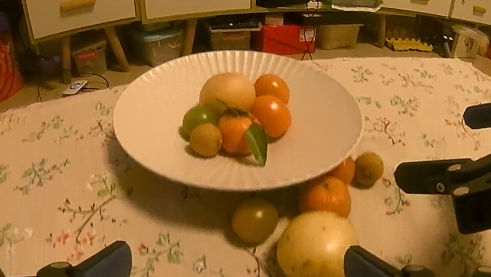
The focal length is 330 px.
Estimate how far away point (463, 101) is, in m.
0.382
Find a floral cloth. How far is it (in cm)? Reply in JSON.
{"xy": [39, 186], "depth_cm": 24.9}
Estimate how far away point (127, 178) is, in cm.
26.0
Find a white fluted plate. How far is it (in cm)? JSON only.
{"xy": [155, 141], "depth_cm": 26.0}
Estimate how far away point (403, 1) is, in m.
1.171
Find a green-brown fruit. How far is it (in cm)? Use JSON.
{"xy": [255, 219], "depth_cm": 21.3}
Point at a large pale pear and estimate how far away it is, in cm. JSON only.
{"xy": [315, 250], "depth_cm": 18.0}
